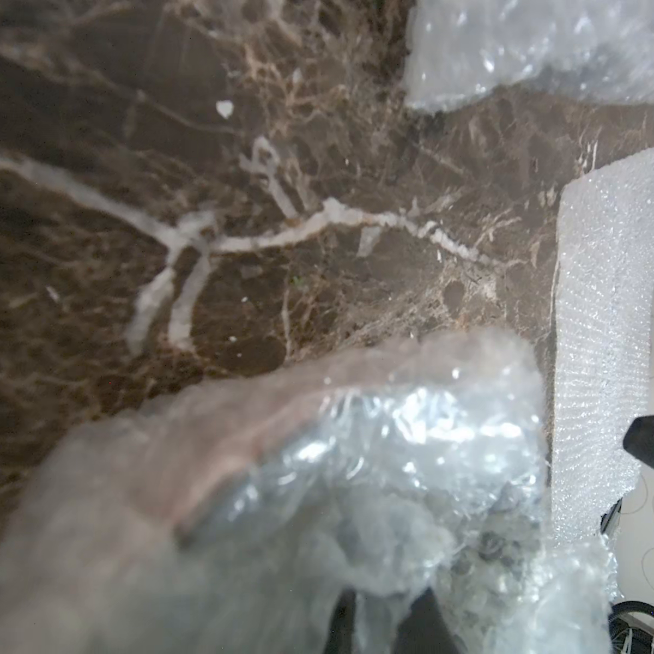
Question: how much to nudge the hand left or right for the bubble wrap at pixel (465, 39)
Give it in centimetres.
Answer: 2.2cm to the right

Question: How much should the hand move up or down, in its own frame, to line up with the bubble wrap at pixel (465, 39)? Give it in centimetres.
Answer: 10.5cm up

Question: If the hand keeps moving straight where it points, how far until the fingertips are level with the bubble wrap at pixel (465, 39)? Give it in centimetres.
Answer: about 3.7cm

